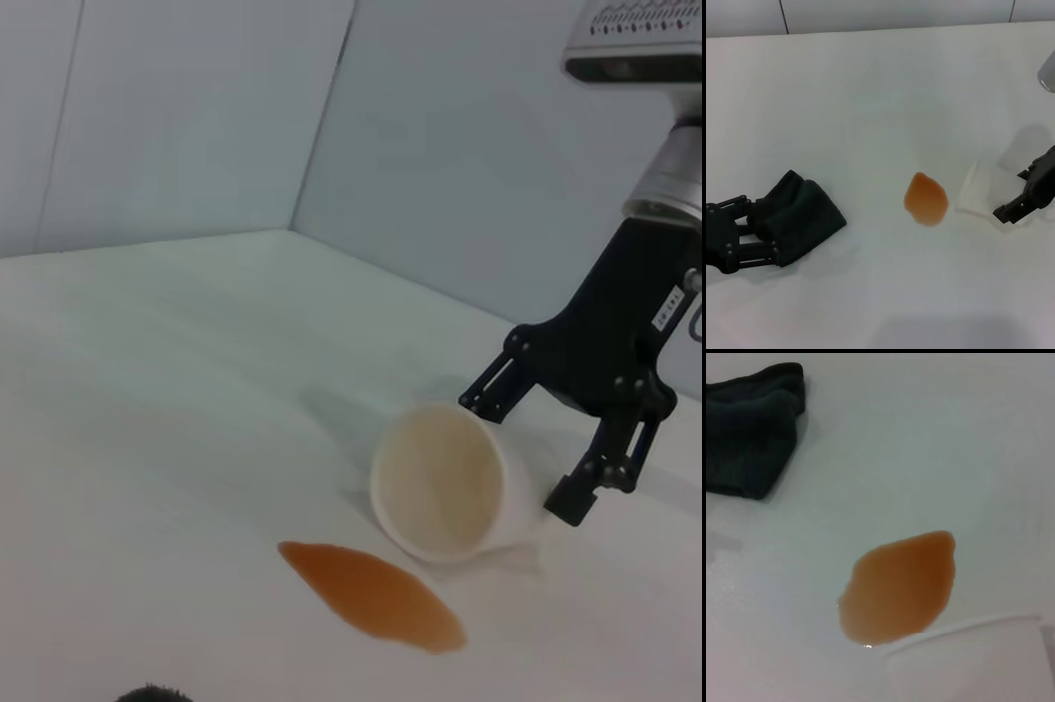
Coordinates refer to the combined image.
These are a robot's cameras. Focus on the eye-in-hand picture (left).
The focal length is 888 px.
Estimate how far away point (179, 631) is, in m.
0.315
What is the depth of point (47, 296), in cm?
56.7
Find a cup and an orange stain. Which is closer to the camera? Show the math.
Cup: at (446, 484), depth ≈ 43.3 cm
Orange stain: at (373, 594), depth ≈ 37.4 cm
Depths: 37.4 < 43.3
Answer: orange stain
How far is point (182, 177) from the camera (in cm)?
76.2
